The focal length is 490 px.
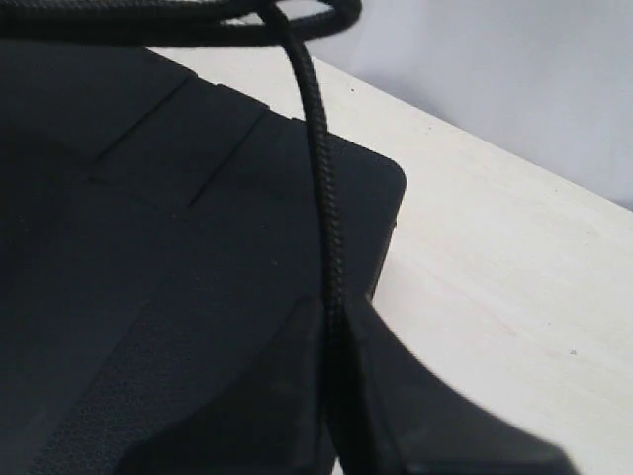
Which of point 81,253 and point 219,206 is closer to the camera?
point 81,253

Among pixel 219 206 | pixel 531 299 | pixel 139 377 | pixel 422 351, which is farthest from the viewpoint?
pixel 531 299

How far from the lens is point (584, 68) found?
0.329m

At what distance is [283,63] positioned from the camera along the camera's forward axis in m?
0.381

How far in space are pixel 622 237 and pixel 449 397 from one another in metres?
0.341

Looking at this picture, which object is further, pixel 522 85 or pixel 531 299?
pixel 522 85

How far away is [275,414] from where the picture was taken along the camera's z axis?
6.9 centimetres

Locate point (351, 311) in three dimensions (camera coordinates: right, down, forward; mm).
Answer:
(8, 21, 110)

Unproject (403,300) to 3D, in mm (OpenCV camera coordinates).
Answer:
(46, 44, 258)

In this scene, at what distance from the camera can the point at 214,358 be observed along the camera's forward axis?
14.4cm

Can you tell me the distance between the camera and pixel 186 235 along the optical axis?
6.65 inches

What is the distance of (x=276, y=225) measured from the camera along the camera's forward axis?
18.2 centimetres

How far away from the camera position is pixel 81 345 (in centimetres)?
13.6

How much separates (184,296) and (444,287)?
164 mm

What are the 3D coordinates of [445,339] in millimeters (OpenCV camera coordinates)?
(66, 62, 248)

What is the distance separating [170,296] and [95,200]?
45 mm

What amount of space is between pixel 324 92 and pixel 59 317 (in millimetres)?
274

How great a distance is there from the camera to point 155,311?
0.487 ft

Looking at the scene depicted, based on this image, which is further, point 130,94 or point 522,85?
point 522,85

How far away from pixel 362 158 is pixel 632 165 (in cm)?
24.7

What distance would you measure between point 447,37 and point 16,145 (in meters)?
0.286

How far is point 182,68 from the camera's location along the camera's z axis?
8.96 inches

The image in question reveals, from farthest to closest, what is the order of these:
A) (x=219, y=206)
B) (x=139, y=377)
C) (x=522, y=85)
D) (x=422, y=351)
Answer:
(x=522, y=85) → (x=422, y=351) → (x=219, y=206) → (x=139, y=377)
